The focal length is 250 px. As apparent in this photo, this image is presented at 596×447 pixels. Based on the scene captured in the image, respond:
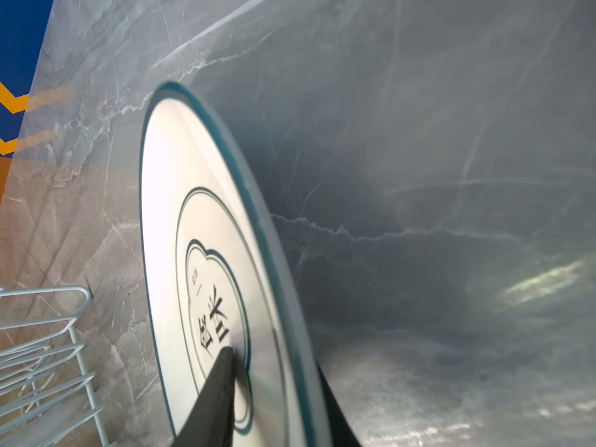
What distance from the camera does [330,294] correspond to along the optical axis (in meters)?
0.113

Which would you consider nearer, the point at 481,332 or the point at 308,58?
the point at 481,332

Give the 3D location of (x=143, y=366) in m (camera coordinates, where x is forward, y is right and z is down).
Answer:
(0.192, -0.125, 0.107)

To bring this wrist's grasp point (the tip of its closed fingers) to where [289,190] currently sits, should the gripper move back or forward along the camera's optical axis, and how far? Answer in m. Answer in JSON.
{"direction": "forward", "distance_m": 0.025}

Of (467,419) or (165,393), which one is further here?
(165,393)

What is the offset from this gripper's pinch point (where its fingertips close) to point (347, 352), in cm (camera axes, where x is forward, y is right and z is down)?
(1.7, 3.2, 0.4)

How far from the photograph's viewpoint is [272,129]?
0.123 metres

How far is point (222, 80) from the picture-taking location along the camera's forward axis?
0.448 ft

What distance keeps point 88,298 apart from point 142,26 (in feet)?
0.762

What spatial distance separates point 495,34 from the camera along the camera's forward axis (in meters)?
0.085

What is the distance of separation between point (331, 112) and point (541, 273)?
0.087 m

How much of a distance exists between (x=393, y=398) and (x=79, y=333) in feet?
1.017

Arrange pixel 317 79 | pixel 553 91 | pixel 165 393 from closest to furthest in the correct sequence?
pixel 553 91 → pixel 317 79 → pixel 165 393

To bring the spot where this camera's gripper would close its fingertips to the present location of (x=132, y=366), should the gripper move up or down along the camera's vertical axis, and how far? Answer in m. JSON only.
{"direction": "down", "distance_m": 0.065}

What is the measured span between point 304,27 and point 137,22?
0.145 metres

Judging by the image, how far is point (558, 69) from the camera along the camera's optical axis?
0.262 ft

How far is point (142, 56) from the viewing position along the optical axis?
16.9cm

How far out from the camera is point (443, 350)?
97 millimetres

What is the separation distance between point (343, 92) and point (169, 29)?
13.3 centimetres

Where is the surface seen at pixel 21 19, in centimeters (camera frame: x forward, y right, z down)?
(25.0, -32.1, -22.2)

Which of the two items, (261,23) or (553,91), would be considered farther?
(261,23)

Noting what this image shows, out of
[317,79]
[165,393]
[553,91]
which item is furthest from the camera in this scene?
[165,393]

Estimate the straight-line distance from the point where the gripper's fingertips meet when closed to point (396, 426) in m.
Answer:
0.057

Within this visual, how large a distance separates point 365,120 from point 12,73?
1.505ft

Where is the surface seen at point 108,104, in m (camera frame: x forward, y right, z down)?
(0.195, -0.162, -0.095)

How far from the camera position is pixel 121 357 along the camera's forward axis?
20.7 centimetres

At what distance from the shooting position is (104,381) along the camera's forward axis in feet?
0.742
